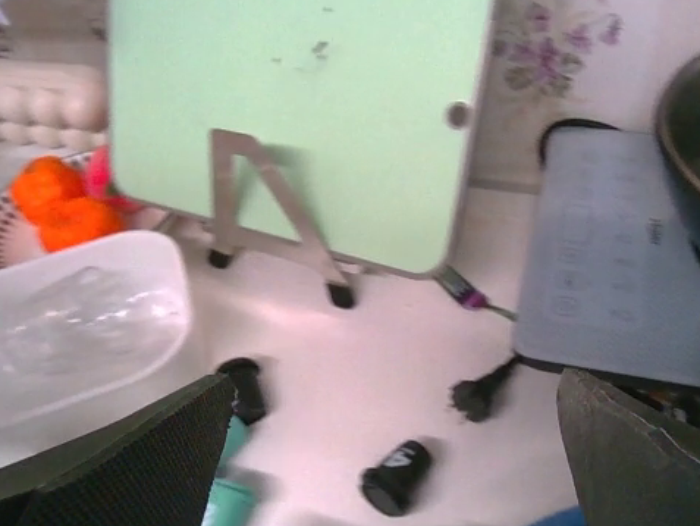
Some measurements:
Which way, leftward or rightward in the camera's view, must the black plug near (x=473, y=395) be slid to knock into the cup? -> leftward
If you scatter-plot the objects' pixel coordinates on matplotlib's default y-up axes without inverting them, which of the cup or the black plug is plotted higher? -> the cup
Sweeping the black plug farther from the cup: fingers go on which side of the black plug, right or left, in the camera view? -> left
